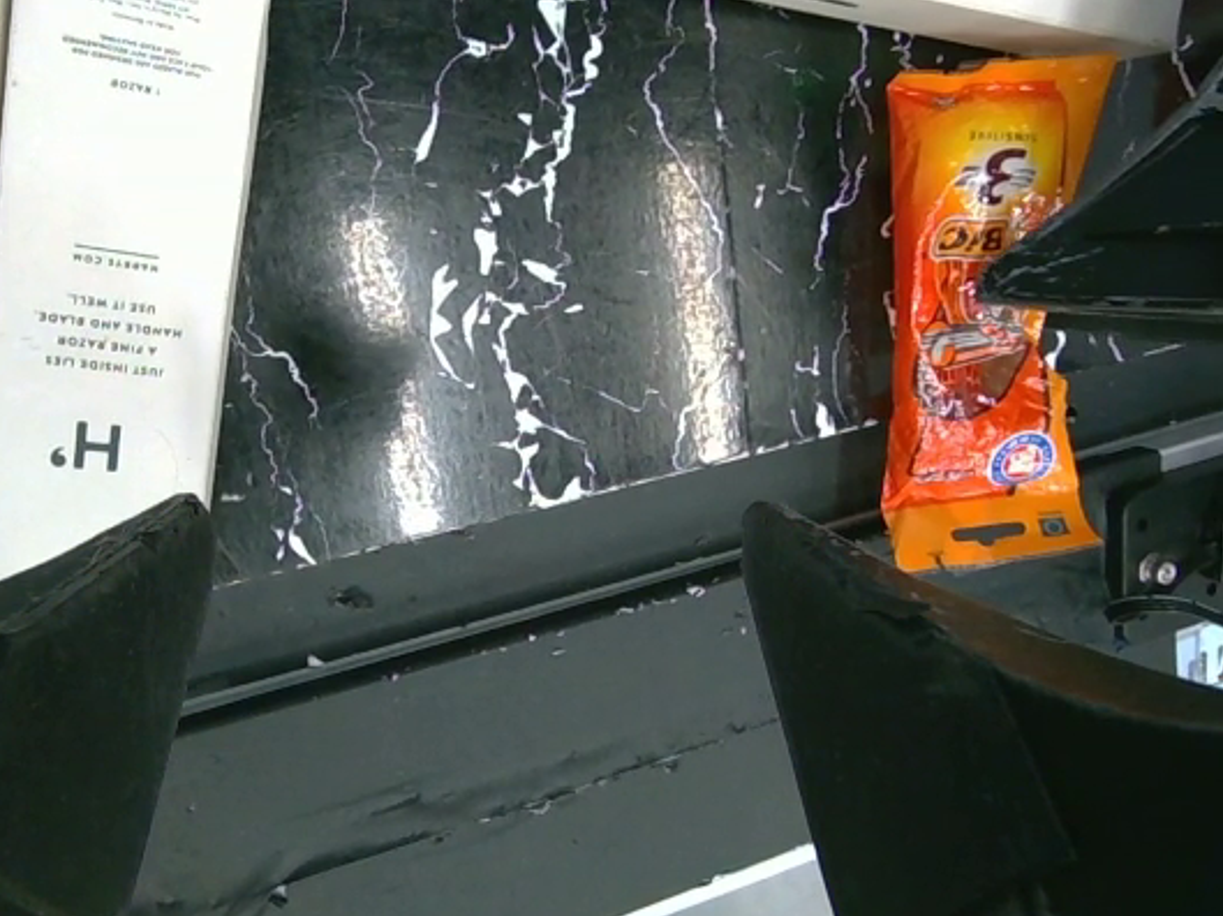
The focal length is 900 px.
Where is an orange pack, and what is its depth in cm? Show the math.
Position in the image: (992, 142)
Edge pixels: (995, 561), (1001, 62)
Size in pixels = √((1001 − 995)² + (561 − 62)²) = 499 px
Real size ≈ 17.6 cm
Distance = focal length × real size / size in pixels = 900 × 17.6 / 499 = 31.7 cm
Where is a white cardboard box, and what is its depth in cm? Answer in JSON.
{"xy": [135, 52], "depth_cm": 21.5}
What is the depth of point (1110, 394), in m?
0.39
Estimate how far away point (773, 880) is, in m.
0.35
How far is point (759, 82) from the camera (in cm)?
30.2
